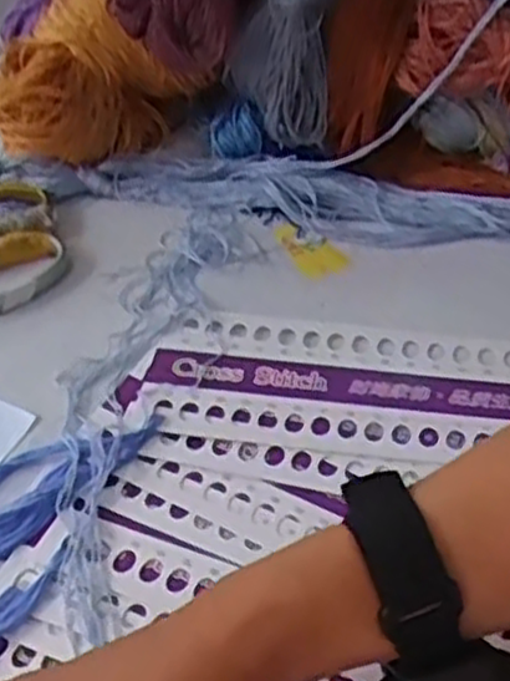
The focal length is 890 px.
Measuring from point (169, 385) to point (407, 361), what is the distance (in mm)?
125

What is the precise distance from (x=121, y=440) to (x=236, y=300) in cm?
11.6

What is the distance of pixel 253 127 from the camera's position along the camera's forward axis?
1.914ft

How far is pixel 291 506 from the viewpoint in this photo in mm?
414

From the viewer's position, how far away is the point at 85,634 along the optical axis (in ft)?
1.24

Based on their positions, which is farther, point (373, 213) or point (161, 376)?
point (373, 213)

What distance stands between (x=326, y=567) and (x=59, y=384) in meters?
0.24

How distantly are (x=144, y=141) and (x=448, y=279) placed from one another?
0.23m

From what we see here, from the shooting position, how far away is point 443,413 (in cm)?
44.2

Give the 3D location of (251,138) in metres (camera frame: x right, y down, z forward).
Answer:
(-0.001, -0.129, 0.586)

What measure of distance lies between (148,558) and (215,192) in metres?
0.25

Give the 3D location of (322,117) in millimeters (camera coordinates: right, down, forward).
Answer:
(42, -137, 560)

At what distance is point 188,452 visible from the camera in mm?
440

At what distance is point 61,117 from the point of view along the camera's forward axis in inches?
22.34

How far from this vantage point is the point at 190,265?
0.53m

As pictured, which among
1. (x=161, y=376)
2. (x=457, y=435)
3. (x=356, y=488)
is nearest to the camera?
(x=356, y=488)

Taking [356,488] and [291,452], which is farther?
[291,452]

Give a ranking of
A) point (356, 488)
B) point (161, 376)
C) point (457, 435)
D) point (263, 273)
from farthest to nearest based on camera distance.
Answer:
point (263, 273) → point (161, 376) → point (457, 435) → point (356, 488)

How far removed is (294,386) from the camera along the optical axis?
18.19 inches

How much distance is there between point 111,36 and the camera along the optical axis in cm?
56.5

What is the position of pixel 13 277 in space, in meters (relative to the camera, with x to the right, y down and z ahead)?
(-0.138, -0.036, 0.530)

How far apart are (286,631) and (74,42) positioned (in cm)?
41.9

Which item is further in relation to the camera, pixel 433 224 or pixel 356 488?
pixel 433 224
